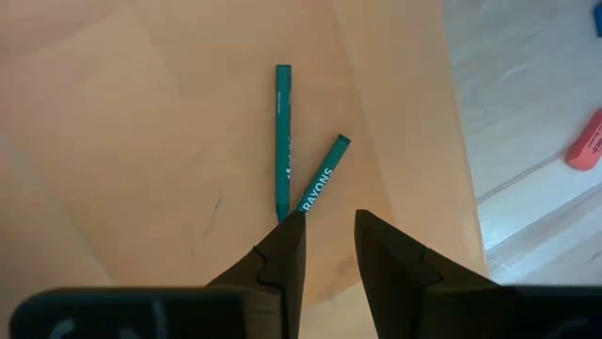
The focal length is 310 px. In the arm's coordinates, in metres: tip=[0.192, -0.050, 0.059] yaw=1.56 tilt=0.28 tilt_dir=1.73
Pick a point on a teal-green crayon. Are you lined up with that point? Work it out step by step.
Teal-green crayon: pixel (323, 175)
Going straight down, the gripper lands at: (290, 173)
Error right in the image ≈ 0.019 m
Error up in the image ≈ -0.002 m
Image right, in the arm's axes = (cos(yaw), sin(yaw)) = (cos(1.56), sin(1.56)) = (0.011, 1.000)
Image up, in the arm's axes = (-sin(yaw), cos(yaw)) = (-1.000, 0.011)
Move = error right × image right + error up × image up = 0.019 × (0.011, 1.000) + (-0.002) × (-1.000, 0.011) = (0.002, 0.019) m
New position = tip + move = (0.192, -0.050) + (0.002, 0.019) = (0.194, -0.031) m
Distance to move = √(0.002² + 0.019²) = 0.019 m
Lined up (within 0.02 m)? 0.019 < 0.02, so yes
